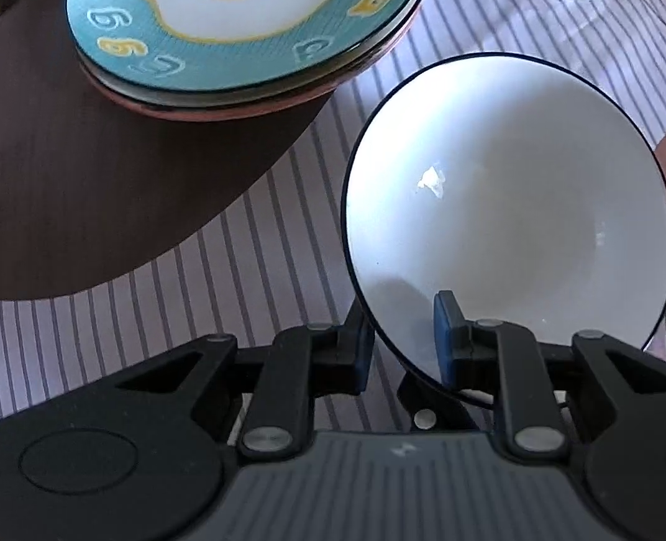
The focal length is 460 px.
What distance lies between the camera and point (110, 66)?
0.606ft

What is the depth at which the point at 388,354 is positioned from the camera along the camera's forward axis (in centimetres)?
20.4

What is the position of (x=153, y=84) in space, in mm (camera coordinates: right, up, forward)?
(-82, 79, 184)

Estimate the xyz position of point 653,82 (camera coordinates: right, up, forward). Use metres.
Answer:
(0.209, 0.118, 0.233)

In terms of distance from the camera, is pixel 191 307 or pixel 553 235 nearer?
pixel 553 235

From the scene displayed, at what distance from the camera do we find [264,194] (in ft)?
0.73

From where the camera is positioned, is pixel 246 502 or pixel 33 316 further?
pixel 33 316

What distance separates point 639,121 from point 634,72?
38 millimetres

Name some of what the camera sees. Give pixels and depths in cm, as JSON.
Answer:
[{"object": "large bowl", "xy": [514, 187], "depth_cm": 17.0}, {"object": "striped bench", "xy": [85, 342], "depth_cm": 20.8}]

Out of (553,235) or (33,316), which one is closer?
(553,235)

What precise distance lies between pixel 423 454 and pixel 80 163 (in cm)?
23.9

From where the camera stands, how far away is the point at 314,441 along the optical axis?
6.7 centimetres

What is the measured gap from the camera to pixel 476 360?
0.10 metres

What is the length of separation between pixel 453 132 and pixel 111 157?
180mm

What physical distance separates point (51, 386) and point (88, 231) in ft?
0.28

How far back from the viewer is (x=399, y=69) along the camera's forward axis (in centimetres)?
23.2

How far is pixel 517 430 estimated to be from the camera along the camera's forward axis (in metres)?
0.06

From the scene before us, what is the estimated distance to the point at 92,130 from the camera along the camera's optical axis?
231 mm
